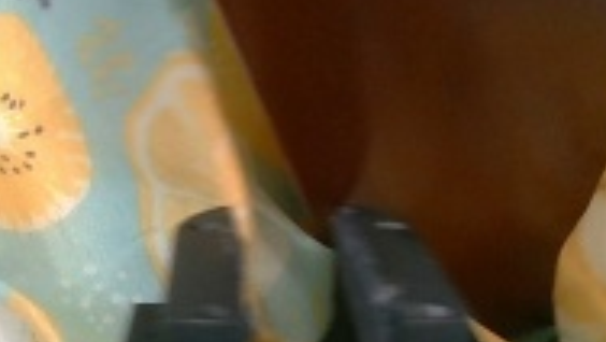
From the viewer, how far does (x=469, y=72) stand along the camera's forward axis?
10.2cm

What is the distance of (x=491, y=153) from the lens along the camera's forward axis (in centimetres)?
12.0

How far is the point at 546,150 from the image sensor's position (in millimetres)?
132

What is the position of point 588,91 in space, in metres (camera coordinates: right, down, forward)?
(0.049, -0.013, 0.127)

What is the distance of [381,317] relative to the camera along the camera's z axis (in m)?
0.078

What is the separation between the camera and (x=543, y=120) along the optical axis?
0.423 ft

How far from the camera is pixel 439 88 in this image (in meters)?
0.104

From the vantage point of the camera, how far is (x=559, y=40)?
12.1 centimetres

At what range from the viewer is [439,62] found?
101 millimetres
